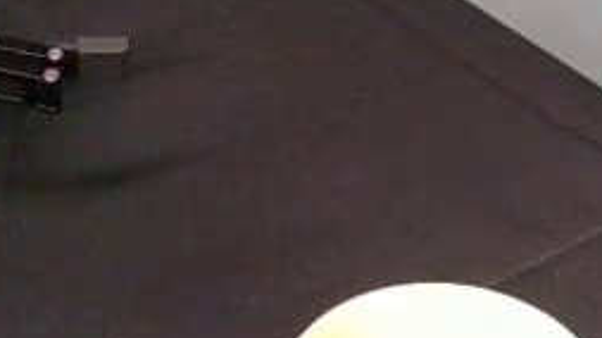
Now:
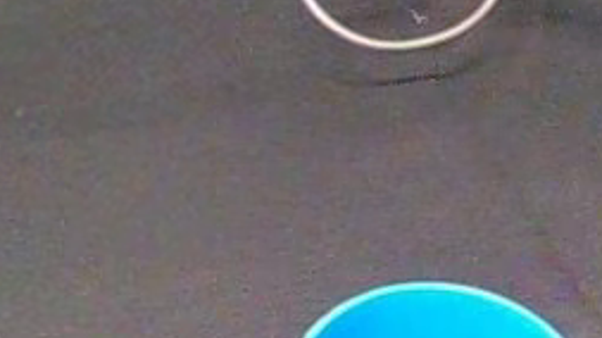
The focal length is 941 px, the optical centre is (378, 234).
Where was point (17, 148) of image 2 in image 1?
out of view
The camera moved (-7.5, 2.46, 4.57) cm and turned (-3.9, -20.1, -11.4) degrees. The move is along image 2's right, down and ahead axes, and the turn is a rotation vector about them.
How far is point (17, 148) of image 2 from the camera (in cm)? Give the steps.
In image 1: out of view, so can't triangulate
Depth ≈ 35.2 cm
